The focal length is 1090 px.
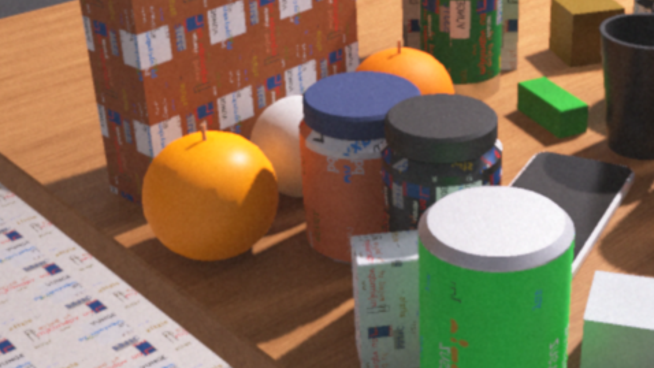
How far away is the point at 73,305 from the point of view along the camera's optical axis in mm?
2077

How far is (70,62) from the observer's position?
0.969 meters

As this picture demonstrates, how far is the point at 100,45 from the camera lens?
0.694 metres

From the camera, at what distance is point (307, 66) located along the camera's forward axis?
77.2 cm

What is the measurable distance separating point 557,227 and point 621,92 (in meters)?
0.316

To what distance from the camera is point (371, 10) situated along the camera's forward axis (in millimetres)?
1055

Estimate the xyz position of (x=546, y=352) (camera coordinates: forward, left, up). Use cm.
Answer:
(45.6, -9.2, -7.1)

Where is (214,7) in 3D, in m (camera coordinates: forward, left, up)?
(0.696, 0.070, 0.111)

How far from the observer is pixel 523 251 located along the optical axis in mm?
433

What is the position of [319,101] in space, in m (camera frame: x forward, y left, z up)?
(0.629, 0.004, 0.047)

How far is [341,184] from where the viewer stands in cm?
62.6

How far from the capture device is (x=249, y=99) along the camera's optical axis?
743 mm

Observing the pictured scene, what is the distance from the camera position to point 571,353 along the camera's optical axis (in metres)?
0.569
